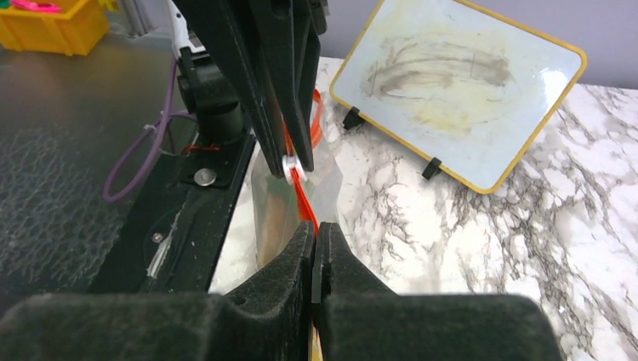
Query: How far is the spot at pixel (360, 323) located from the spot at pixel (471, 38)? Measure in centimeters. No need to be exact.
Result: 54
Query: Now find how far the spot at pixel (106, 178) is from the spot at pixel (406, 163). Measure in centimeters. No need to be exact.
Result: 42
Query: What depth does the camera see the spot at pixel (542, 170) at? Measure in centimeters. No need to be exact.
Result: 53
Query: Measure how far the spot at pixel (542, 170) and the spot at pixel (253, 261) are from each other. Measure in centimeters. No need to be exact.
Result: 44
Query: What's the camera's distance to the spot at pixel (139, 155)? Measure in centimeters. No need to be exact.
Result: 53
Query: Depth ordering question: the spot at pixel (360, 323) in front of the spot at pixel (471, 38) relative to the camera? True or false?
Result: true
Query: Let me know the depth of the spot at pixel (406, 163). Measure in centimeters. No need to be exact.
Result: 54
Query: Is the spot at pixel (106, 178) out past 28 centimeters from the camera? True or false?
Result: true
